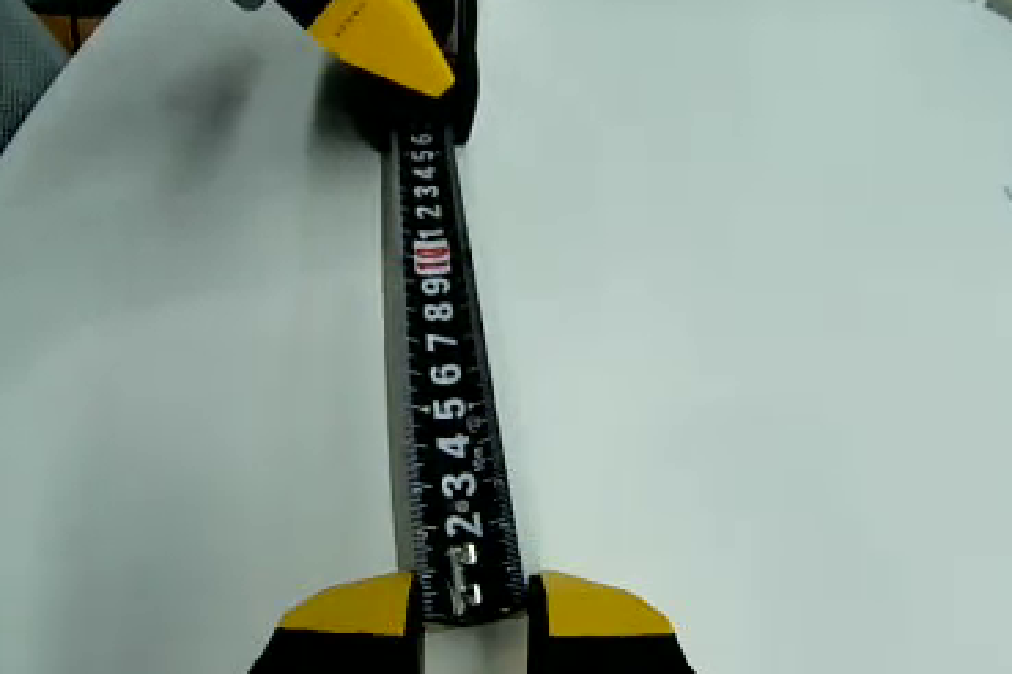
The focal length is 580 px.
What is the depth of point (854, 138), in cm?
25.3
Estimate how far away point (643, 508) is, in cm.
14.1
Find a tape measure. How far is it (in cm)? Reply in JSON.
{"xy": [462, 557], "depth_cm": 11.3}
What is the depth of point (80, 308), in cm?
16.9
